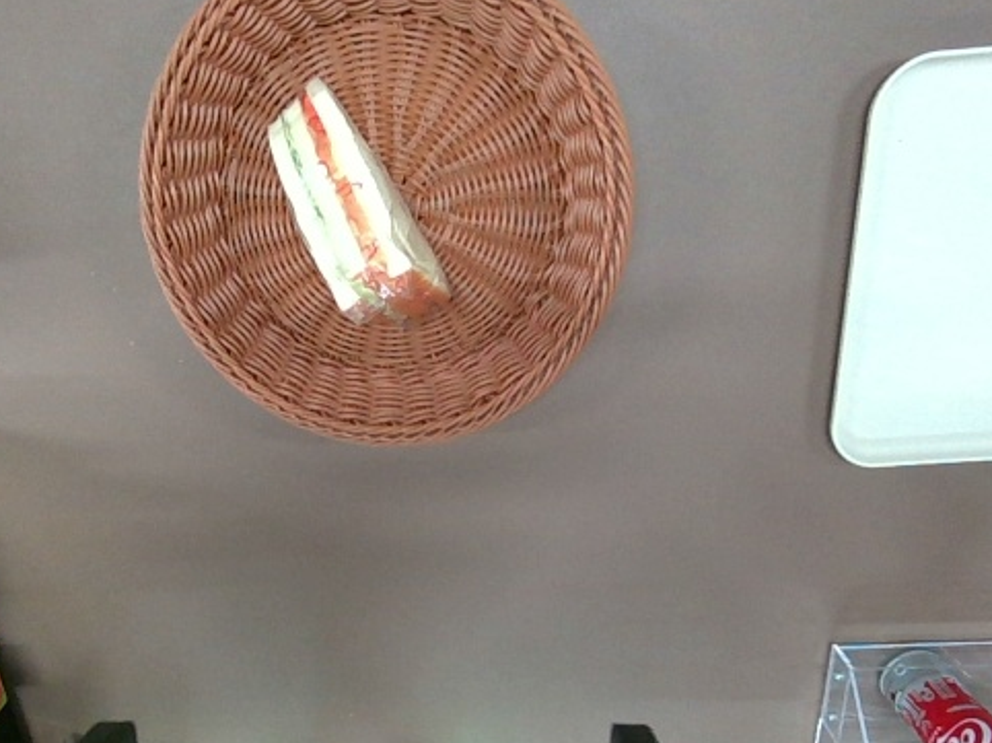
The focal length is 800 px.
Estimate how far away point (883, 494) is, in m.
0.589
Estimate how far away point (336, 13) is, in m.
0.464
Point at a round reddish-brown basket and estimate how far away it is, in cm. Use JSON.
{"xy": [494, 326], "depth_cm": 53.8}
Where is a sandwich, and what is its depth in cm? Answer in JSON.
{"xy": [355, 202], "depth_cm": 42.9}
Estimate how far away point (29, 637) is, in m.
0.676
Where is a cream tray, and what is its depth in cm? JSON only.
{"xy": [988, 264], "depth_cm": 51.9}
